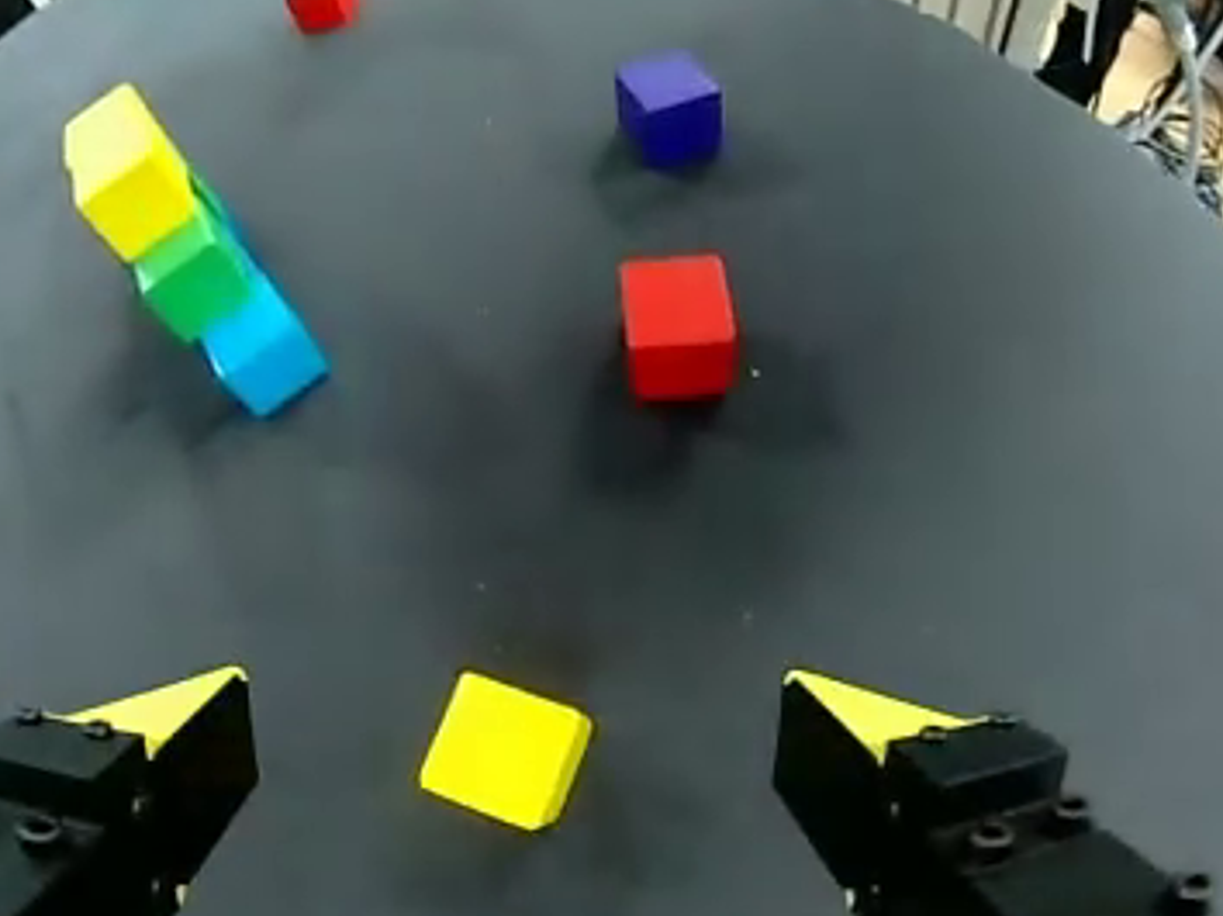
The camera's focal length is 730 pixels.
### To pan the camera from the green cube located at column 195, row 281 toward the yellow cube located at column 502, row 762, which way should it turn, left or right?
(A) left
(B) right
(B) right

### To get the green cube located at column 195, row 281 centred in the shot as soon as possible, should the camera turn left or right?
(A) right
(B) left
(B) left

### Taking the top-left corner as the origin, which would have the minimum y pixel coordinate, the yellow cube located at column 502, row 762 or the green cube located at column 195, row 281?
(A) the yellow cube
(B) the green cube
(B) the green cube

